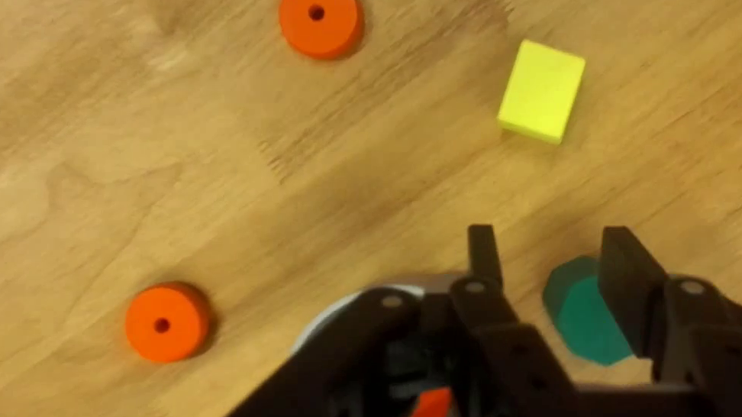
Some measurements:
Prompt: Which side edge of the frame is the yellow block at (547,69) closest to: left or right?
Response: right

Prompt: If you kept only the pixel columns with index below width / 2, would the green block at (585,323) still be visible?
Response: no

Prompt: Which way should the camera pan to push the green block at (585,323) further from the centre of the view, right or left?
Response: left

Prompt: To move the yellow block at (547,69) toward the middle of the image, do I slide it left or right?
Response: left

